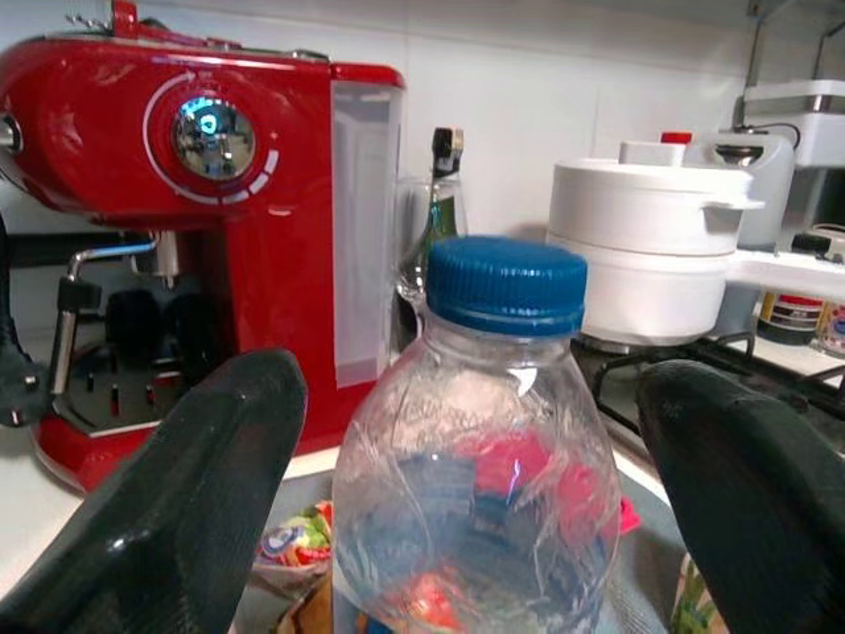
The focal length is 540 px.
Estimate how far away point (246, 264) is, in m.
0.34
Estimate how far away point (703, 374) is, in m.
0.09
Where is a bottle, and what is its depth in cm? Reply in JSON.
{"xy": [477, 492], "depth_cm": 10.3}
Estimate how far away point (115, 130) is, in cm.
28.5
